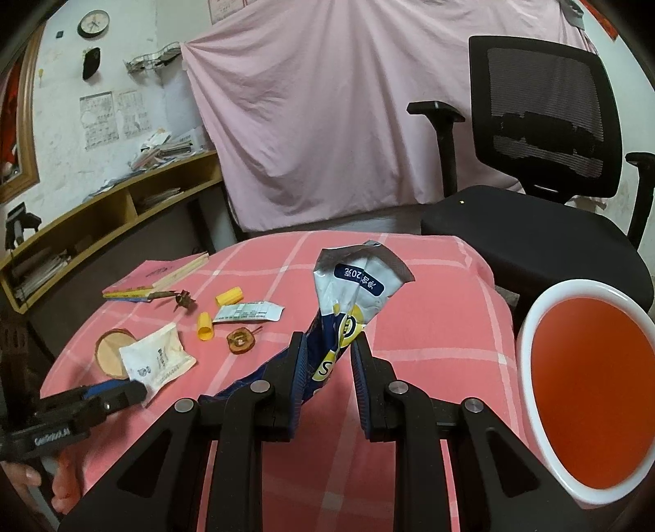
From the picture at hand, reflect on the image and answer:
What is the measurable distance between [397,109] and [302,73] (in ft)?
1.324

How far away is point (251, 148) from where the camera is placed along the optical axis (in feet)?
3.128

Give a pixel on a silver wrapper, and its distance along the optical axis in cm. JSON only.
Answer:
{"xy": [247, 313], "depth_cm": 21.5}

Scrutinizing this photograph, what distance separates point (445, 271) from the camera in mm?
219

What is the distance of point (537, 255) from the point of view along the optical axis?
0.273m

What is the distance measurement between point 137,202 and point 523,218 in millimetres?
1139

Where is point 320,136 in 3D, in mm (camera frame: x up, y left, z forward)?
(533, 19, 884)

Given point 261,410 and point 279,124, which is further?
point 279,124

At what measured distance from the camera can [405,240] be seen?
29.9cm

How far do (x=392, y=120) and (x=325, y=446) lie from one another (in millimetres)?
930

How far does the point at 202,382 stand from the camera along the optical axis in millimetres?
165

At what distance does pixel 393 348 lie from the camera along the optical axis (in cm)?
16.8

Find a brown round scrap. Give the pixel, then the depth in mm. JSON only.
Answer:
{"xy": [242, 340], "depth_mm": 193}

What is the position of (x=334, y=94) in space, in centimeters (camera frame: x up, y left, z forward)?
(67.7, -3.4, 77.9)

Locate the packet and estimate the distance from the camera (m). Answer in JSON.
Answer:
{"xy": [157, 356], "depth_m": 0.176}

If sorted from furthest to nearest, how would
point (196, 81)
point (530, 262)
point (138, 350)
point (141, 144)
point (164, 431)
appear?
point (141, 144) > point (196, 81) > point (530, 262) > point (138, 350) > point (164, 431)

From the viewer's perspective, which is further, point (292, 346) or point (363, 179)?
point (363, 179)

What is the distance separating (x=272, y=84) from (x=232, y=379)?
1.068 metres

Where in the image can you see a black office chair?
(544, 122)

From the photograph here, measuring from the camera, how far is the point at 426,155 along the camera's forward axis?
775mm

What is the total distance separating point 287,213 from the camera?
1099 millimetres
